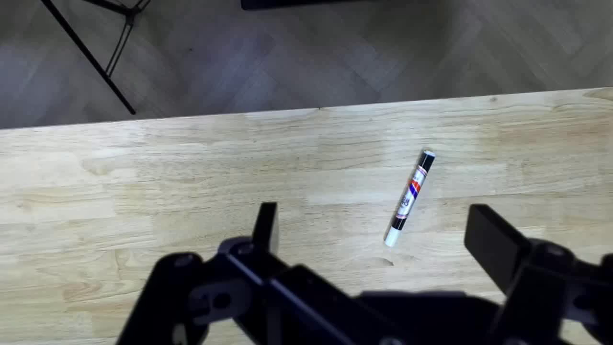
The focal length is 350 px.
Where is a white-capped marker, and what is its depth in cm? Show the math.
Location: (410, 196)
Edge pixels: (387, 245), (430, 151)
Apparent span = sqrt((430 - 387)^2 + (245 - 151)^2) = 103 px
Physical span ≈ 14.8 cm
Distance from the camera = focal length * physical span / apparent span = 350 * 14.8 / 103 = 50.3 cm
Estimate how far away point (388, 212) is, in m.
0.509
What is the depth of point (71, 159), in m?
0.506
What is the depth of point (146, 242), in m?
0.531
